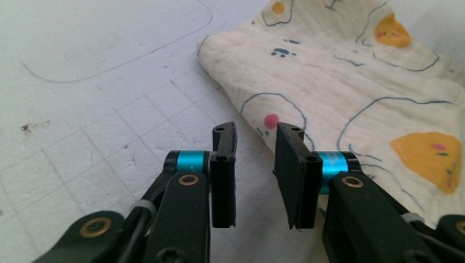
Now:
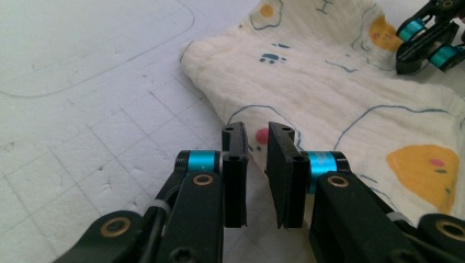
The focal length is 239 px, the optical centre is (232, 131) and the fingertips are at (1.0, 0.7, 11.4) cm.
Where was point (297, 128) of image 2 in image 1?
[305, 114]
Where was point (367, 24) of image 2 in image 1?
[374, 23]
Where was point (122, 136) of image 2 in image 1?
[145, 119]
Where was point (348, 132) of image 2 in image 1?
[354, 120]
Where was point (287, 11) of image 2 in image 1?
[298, 8]
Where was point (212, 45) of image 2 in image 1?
[226, 39]
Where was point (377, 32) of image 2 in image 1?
[384, 30]
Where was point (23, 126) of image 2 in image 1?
[57, 107]
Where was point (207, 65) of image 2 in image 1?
[222, 57]
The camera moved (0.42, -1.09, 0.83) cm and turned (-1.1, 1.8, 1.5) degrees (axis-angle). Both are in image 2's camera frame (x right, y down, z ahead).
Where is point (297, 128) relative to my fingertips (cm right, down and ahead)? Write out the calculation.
Match in image 1: (305, 114)
Lens distortion: small
Corrected for the turn = (305, 114) rotated by (1.1, -1.8, -1.5) degrees = (296, 108)
Disparity in y = 108 − 128 = -20 px
Pixels from centre = 108 − 131 = -23 px
Depth = (focal length × move down − pixels from centre × move ahead) ÷ disparity = (239 × (-1.09) − (-23) × 0.83) ÷ (-20) = (-260.51 − (-19.09)) ÷ (-20) = -241.42 ÷ (-20) = 12.1 cm
Right of the camera = (x − centre x) × depth ÷ focal length = (297 − 232) × 12.1 ÷ 239 = 3.3 cm
Down from the camera = (y − centre y) × depth ÷ focal length = (128 − 131) × 12.1 ÷ 239 = -0.2 cm
From the fingertips = (right, down, depth) − fingertips = (3.3, -0.2, 12.1) − (1.0, 0.7, 11.4) = (2.3, -0.9, 0.7) cm
Would the fingertips close on that exact spot? maybe
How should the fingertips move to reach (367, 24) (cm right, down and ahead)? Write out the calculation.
Match in image 1: (374, 23)
Lens distortion: small
Corrected for the turn = (374, 23) rotated by (1.1, -1.8, -1.5) degrees = (362, 16)
Disparity in y = 16 − 24 = -8 px, too small to triangulate
Estimated depth ≈ 20.1 cm
Right of the camera ≈ 11.5 cm
Down from the camera ≈ -9.1 cm
From the fingertips = (right, down, depth) − fingertips = (11.5, -9.1, 20.1) − (1.0, 0.7, 11.4) = (10.5, -9.8, 8.7) cm
Would the fingertips close on that exact spot? no
